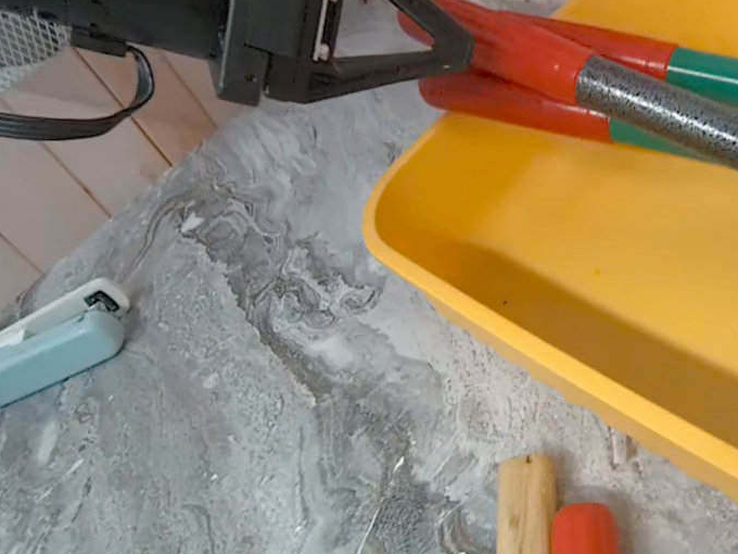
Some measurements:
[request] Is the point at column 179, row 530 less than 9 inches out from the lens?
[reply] no
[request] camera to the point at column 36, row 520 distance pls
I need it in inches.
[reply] 19 inches
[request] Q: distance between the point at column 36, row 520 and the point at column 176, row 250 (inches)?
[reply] 8 inches
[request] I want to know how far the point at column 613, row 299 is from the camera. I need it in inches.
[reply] 14 inches
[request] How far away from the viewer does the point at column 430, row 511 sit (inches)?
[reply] 13 inches
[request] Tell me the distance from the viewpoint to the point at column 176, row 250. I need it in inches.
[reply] 25 inches
